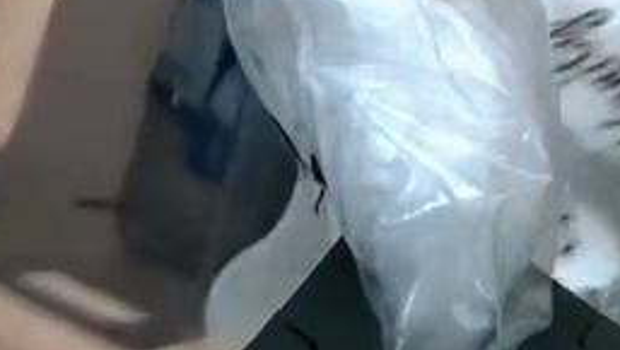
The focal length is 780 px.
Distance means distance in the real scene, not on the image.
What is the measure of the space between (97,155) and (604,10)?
257 mm

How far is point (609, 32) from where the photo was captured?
194 millimetres

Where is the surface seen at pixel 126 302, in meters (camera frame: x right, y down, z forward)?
(-0.079, 0.055, 0.351)

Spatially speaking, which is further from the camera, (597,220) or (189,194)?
(189,194)

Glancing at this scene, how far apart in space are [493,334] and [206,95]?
280mm

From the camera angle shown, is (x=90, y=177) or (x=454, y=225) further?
(x=90, y=177)

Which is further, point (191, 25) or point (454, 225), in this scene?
point (191, 25)

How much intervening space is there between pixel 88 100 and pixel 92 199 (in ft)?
0.168

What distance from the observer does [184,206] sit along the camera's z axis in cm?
33.9

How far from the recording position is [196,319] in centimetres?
32.5

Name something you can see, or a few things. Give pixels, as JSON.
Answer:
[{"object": "white wrinkly packet", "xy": [394, 85]}]

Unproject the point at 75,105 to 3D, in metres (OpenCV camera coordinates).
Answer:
(-0.115, -0.035, 0.395)

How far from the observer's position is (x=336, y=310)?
78 millimetres

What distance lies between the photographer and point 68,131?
39.5cm

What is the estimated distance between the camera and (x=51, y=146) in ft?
1.315

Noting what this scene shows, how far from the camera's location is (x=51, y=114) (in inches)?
15.97

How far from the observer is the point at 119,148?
371mm
